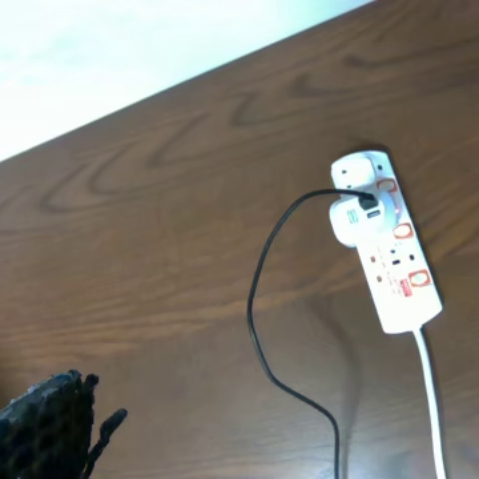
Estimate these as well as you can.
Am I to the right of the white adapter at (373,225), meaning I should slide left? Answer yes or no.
No.
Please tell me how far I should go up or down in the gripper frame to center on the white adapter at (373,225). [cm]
down 10.5
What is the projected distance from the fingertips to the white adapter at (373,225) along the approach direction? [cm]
34.5
